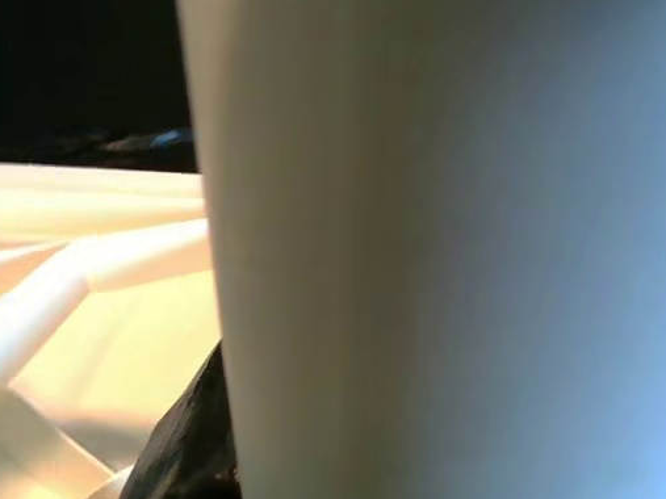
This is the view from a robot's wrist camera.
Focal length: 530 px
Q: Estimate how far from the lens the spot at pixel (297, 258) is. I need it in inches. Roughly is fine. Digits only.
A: 2
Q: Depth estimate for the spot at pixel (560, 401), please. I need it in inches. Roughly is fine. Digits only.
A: 2
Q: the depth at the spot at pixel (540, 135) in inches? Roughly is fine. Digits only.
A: 2
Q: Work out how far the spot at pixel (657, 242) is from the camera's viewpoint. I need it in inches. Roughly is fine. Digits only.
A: 2
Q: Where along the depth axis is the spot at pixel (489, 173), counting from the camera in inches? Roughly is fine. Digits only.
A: 2
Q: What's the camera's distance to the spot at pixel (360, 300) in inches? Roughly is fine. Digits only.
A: 2
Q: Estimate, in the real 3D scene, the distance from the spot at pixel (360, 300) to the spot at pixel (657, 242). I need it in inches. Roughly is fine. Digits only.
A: 1
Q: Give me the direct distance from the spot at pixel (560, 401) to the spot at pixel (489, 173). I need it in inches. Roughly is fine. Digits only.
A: 1
